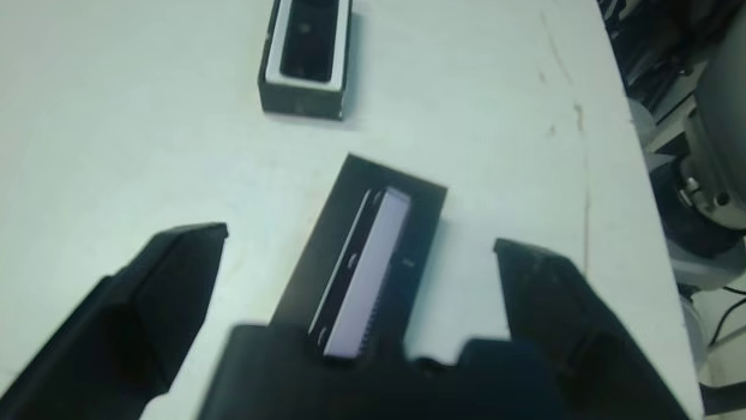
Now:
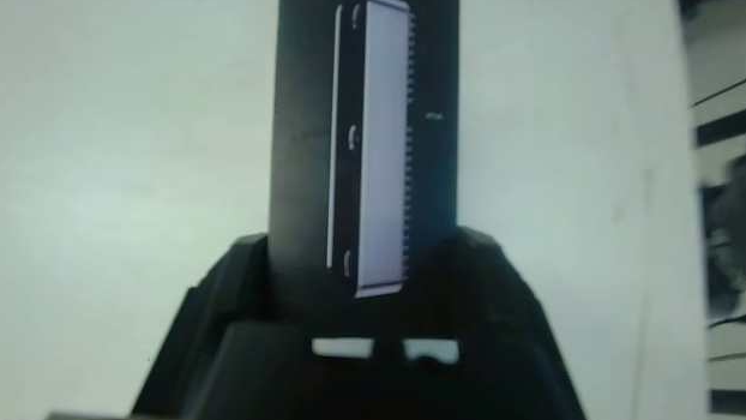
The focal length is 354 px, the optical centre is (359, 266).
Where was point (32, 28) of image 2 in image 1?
[116, 18]
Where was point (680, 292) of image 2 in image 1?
[634, 188]
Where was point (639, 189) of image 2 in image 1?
[581, 110]
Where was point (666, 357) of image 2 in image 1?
[625, 240]
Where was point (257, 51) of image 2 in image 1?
[264, 27]
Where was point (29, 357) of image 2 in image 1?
[69, 200]
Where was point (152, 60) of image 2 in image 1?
[192, 33]
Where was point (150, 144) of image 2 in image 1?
[181, 78]
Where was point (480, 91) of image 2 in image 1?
[433, 47]
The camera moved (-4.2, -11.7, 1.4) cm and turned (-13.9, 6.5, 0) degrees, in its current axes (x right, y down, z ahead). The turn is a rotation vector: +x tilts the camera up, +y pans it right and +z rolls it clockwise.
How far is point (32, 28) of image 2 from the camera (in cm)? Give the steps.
Match in image 1: (116, 18)
Lens distortion: too large to triangulate
Estimated depth ≈ 16.5 cm
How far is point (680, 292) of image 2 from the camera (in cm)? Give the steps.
Match in image 1: (634, 188)
Lens distortion: small
Without the rotation = (634, 188) rotated by (13.9, -6.5, 0) degrees = (594, 101)
Disparity in y = 101 - 292 = -191 px
Pixels from centre = 101 - 266 = -165 px
Depth = (focal length · move down - pixels from centre · move ahead) / disparity = (354 · (-11.7) - (-165) · 1.4) / (-191) = (-4141.8 - (-231)) / (-191) = -3910.8 / (-191) = 20.5 cm
